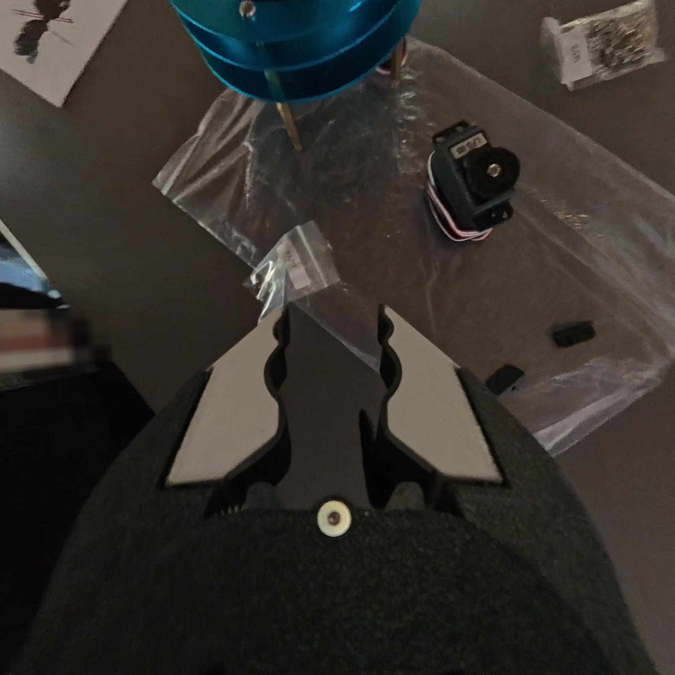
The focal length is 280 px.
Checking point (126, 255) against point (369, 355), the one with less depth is point (369, 355).
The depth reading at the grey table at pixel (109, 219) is 20 cm.
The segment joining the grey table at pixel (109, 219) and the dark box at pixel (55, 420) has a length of 14 cm.
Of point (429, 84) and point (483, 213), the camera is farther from point (429, 84).
